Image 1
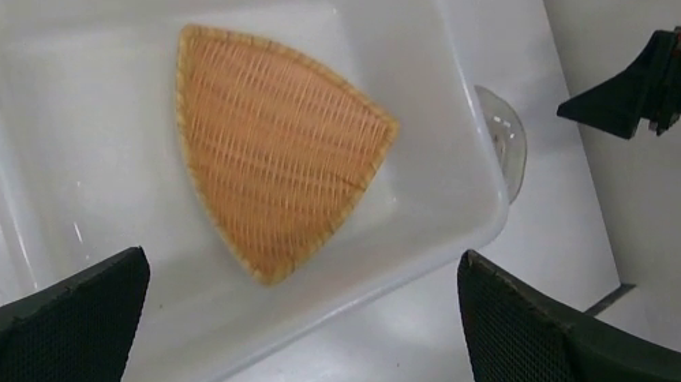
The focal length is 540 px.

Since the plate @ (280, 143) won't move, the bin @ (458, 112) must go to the left in the image to meet it.
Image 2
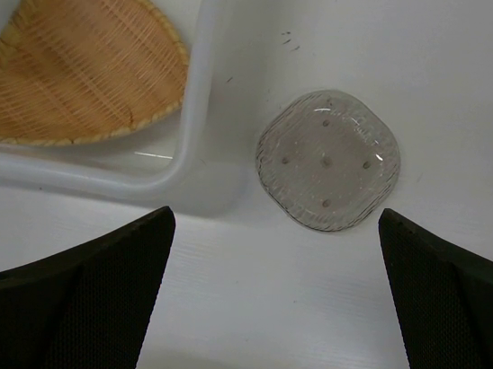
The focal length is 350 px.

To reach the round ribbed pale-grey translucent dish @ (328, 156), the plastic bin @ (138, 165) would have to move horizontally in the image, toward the right.
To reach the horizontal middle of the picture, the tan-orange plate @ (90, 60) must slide right.
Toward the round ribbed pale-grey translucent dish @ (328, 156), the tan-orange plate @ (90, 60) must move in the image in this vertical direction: down.
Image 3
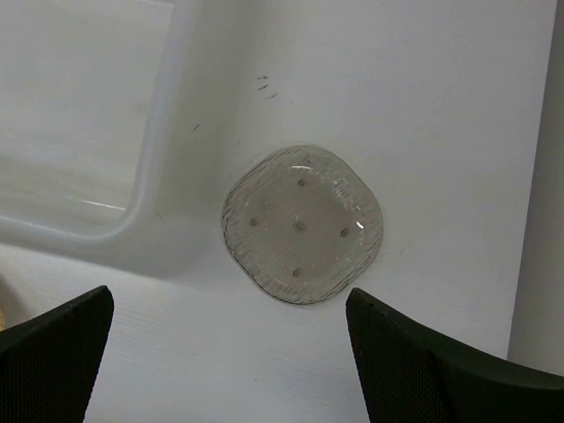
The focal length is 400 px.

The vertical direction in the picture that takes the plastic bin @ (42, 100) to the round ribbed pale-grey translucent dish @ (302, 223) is down.
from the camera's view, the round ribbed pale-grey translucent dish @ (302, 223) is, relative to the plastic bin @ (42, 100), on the right.
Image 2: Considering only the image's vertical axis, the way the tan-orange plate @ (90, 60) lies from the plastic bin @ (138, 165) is up.
